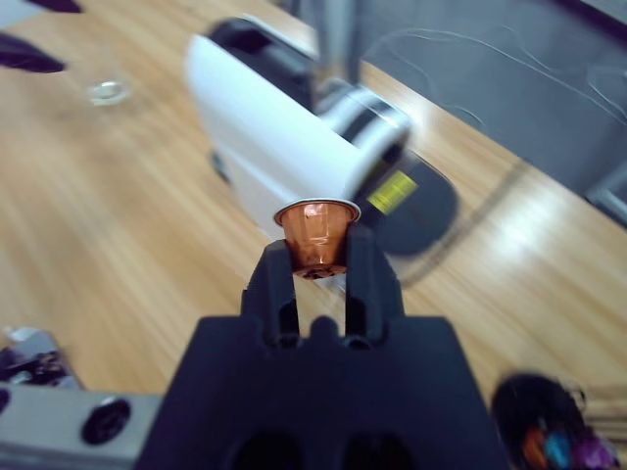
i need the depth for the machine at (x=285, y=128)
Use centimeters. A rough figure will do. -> 23 centimeters
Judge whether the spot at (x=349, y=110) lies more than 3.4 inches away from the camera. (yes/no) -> yes
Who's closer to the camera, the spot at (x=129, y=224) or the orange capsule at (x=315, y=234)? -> the orange capsule at (x=315, y=234)
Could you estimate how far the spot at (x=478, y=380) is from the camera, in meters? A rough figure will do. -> 0.34 meters
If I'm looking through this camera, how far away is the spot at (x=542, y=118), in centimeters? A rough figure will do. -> 172 centimeters
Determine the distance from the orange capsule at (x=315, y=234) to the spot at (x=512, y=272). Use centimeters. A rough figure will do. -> 41 centimeters
